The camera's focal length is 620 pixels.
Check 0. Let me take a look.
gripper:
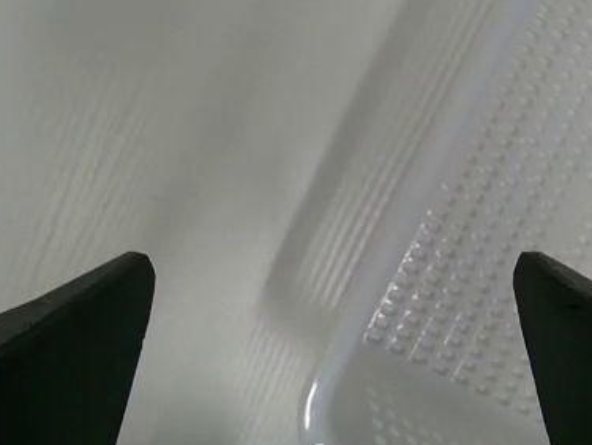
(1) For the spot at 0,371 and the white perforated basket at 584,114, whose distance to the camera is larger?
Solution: The white perforated basket at 584,114
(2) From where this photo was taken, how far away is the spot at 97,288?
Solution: 0.120 meters
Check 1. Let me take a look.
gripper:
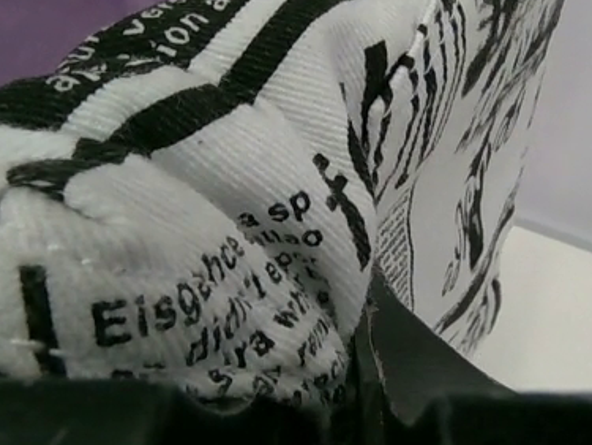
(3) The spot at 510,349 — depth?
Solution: 0.504 meters
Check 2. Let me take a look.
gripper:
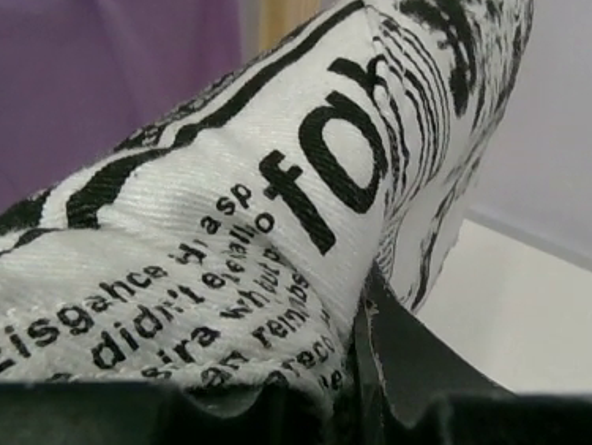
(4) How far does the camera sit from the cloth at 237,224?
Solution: 0.090 meters
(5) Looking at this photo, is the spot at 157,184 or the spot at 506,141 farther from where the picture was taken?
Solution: The spot at 506,141
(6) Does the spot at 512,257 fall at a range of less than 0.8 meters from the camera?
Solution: Yep
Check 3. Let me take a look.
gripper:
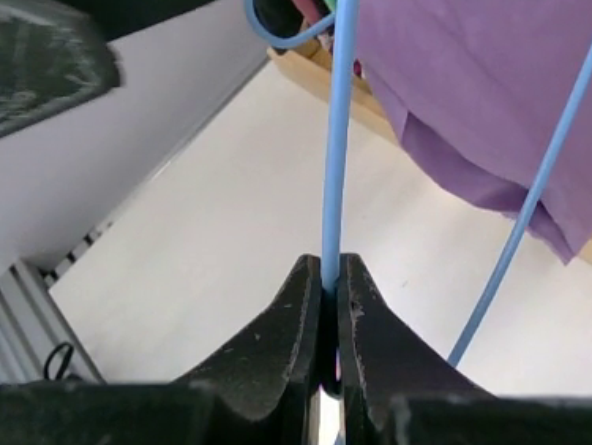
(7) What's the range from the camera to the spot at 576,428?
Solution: 0.032 meters
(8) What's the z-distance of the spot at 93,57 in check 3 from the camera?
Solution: 0.097 meters
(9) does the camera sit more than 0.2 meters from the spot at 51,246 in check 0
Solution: Yep
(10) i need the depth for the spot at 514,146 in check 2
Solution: 0.622 meters
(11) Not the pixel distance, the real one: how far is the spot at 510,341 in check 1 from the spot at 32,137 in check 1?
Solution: 0.498 meters
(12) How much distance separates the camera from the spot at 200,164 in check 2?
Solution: 0.092 meters
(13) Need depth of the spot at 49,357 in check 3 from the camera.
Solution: 0.703 meters
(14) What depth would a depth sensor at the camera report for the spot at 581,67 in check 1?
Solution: 0.517 meters
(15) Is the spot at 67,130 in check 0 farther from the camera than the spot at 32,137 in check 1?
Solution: Yep
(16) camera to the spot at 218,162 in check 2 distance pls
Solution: 0.094 meters
